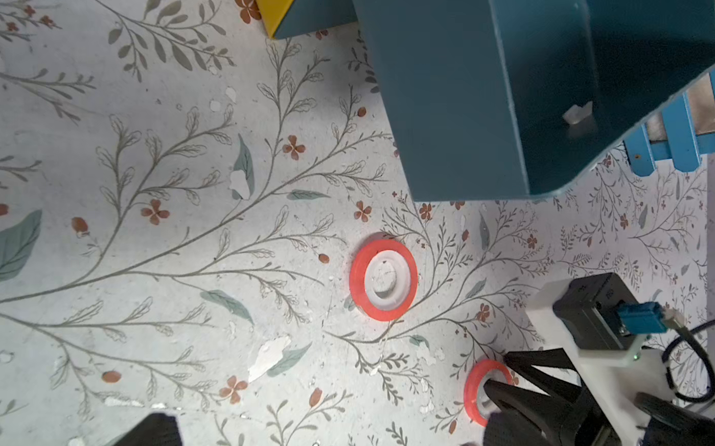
Measured from the camera, is the spot at <191, 438> farther than the spot at <324, 399>? Reply YES or NO.
Answer:
NO
Measured from the camera, is the spot at <342, 229> farther than the spot at <226, 49>? Reply YES or NO.
Answer:
YES
Measured from the camera, is the spot at <148, 158> farther than the spot at <340, 301>? Reply YES or NO.
Answer:
NO
In this picture, how far from the camera is the spot at <608, 36>? Measure in mm.
Answer:
The camera is 247 millimeters from the spot at <608, 36>.
Work out how far the spot at <148, 158> is from the spot at <324, 399>. Measure in mm.
Answer:
My estimate is 172 millimeters.
If I drew a straight line from the spot at <608, 36> to the spot at <226, 49>, how long would it be? Measure in mm.
Answer:
Looks like 252 millimeters.
